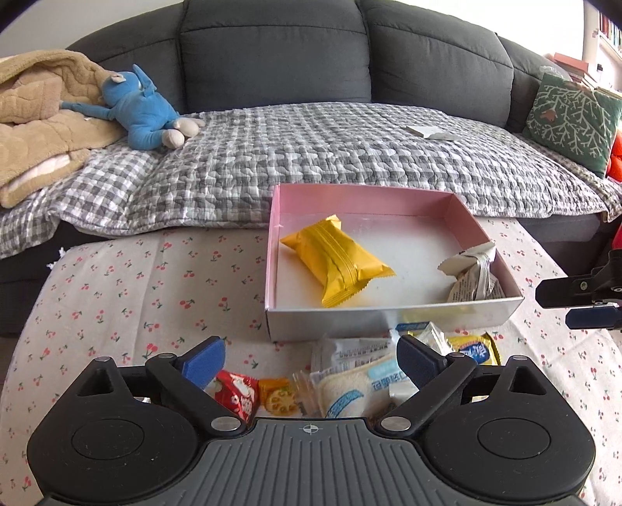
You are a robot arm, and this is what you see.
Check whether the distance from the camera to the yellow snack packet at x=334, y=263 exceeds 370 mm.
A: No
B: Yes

A

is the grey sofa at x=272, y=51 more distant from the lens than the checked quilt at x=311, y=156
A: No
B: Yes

B

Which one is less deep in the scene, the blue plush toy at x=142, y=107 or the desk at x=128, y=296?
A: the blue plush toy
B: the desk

B

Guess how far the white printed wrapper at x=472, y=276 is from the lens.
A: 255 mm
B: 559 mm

A

